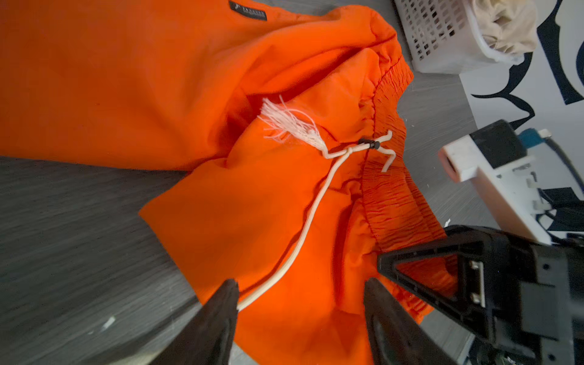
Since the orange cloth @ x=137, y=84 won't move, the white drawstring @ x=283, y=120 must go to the left in the image to meet it.
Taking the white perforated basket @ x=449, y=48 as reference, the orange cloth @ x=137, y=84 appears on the left side in the photo.
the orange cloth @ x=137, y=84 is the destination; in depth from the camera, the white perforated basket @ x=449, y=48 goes closer
